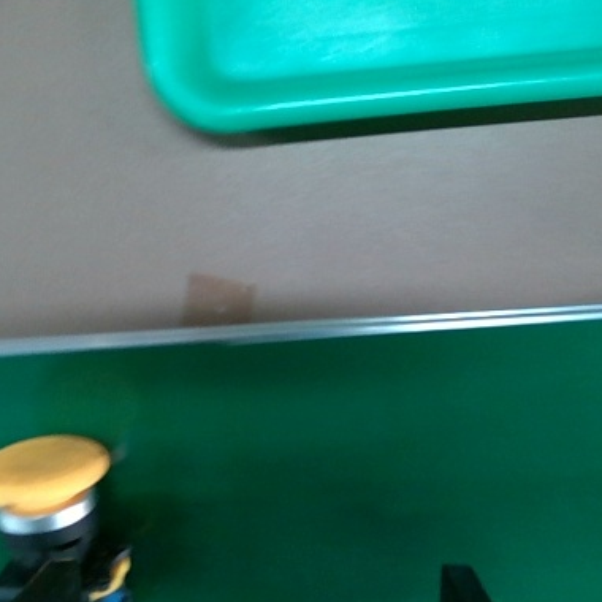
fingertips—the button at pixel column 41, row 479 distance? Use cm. Approximately 7.5 cm
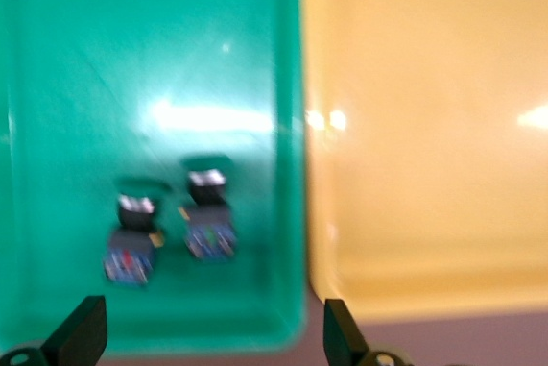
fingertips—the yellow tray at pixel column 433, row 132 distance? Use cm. Approximately 24.4 cm
